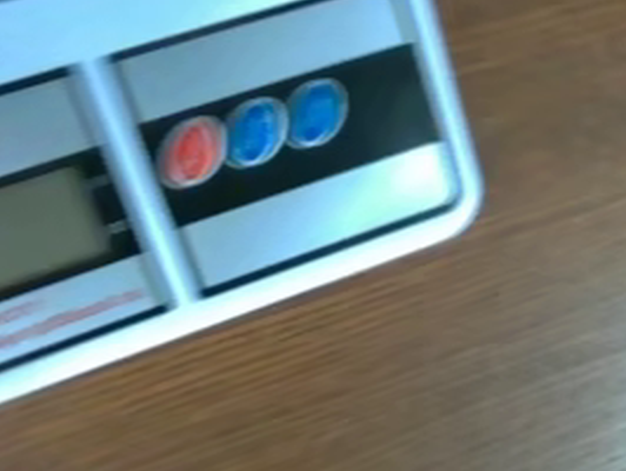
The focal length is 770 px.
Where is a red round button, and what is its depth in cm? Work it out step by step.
Location: (191, 158)
Endpoints: (192, 118), (192, 184)
Apparent size = 184 - 118 = 66 px
Real size: about 1.4 cm
Depth = focal length * real size / apparent size = 770 * 1.4 / 66 = 16.3 cm
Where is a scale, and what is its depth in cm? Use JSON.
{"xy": [17, 182], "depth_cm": 16.2}
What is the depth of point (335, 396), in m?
0.20
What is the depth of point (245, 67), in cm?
17.0
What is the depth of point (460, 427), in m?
0.21
